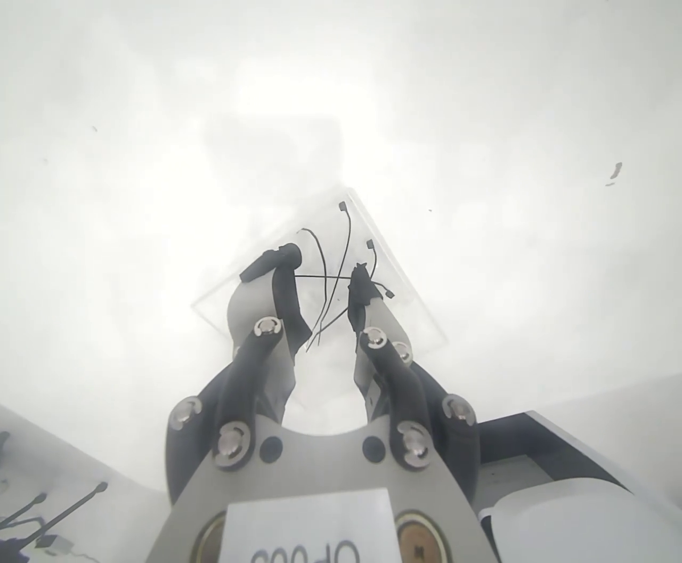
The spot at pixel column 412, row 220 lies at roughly 0.139 metres from the camera.
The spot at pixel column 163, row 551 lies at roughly 0.045 metres from the camera.
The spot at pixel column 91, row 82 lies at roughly 0.107 metres from the camera.
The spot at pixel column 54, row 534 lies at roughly 2.217 metres from the camera.
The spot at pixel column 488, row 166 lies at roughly 0.126 metres from the camera.
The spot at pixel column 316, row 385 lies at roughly 0.201 metres from the camera.
